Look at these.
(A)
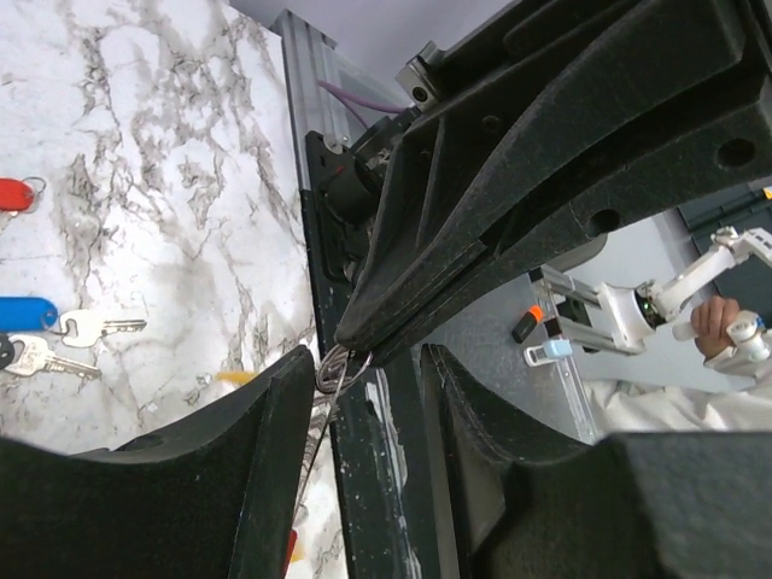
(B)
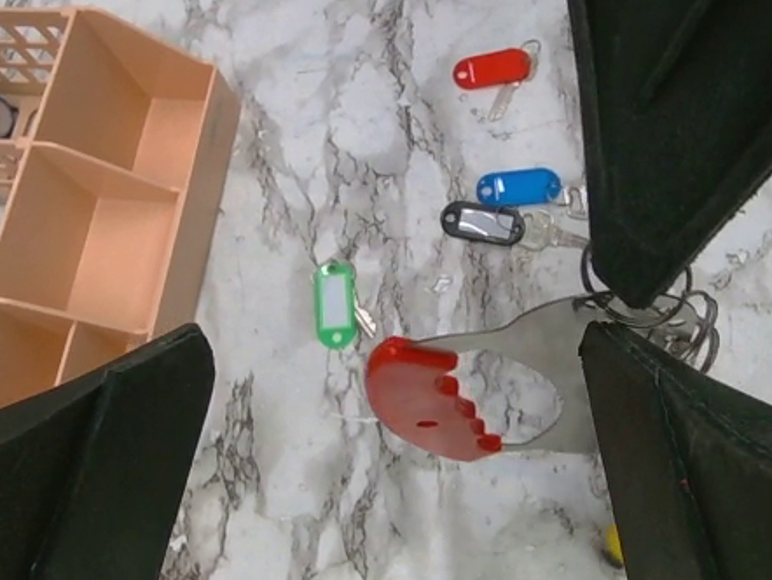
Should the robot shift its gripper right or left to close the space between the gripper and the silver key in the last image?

right

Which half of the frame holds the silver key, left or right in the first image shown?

left

